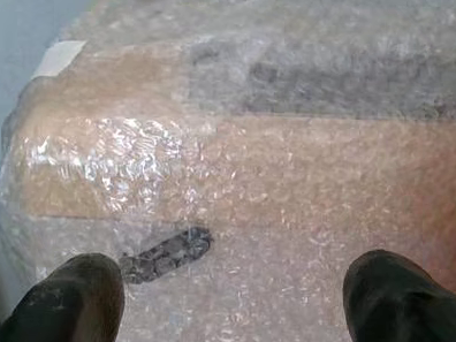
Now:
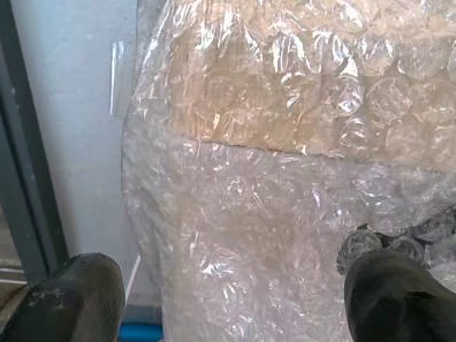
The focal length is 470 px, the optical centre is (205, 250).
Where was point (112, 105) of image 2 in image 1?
hidden
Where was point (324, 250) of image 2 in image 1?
hidden
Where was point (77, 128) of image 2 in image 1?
hidden
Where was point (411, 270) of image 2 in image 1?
on the gripper
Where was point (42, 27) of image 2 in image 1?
out of view
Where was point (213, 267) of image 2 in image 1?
hidden
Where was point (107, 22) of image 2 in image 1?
hidden
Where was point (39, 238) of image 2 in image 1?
out of view
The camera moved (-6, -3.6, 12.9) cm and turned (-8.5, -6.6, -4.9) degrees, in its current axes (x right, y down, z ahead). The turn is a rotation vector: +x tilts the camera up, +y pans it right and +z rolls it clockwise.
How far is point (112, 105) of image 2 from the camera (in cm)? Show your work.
In image 1: hidden, so can't triangulate
Depth ≈ 73.6 cm
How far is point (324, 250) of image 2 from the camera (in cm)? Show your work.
In image 1: hidden, so can't triangulate
Depth ≈ 13.7 cm
